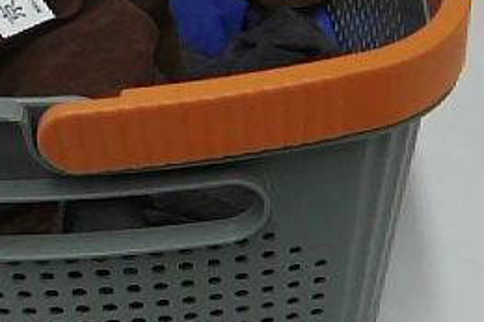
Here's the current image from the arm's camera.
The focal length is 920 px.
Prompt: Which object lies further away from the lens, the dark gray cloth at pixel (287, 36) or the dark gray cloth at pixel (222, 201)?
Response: the dark gray cloth at pixel (287, 36)

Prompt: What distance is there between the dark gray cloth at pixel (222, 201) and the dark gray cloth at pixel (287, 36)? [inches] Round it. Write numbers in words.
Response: eight inches

